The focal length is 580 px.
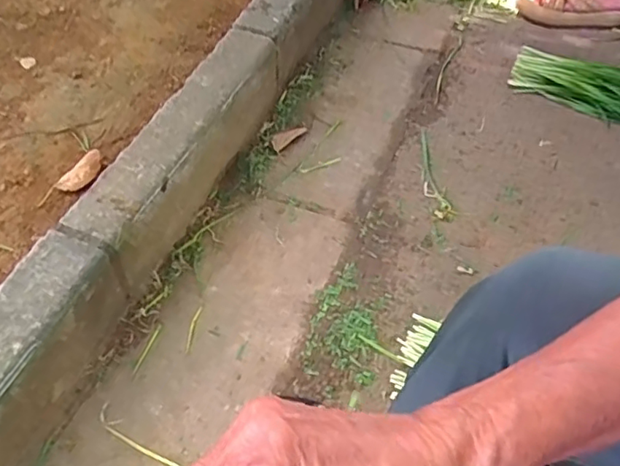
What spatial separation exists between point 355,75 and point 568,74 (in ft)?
1.291

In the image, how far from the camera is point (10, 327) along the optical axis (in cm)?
65.3

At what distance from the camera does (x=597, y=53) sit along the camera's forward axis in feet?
4.011

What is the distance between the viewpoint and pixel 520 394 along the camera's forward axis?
215 mm

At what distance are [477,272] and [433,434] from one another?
2.242 ft

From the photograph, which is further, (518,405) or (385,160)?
(385,160)

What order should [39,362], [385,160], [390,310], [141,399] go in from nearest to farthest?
[39,362] < [141,399] < [390,310] < [385,160]

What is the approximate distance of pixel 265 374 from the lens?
30.28 inches

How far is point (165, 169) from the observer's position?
2.679 ft

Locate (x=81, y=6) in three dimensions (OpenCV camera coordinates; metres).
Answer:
(-0.498, -0.493, 1.267)

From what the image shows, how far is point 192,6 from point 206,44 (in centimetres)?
14.2

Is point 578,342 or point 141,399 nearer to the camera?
point 578,342

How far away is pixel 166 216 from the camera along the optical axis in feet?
2.760

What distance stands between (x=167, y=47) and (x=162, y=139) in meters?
0.411

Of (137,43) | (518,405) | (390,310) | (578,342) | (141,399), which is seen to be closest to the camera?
(518,405)

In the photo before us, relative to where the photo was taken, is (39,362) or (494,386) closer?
(494,386)

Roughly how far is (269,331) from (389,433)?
2.009 ft

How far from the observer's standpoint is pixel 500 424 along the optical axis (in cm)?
20.4

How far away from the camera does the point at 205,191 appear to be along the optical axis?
939mm

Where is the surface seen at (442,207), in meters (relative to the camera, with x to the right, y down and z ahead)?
(0.214, -0.041, 0.938)

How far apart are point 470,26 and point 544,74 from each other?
24.3 cm

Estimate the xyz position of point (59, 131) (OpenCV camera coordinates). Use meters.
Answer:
(-0.438, -0.178, 1.018)

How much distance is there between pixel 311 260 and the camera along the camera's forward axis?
34.82 inches
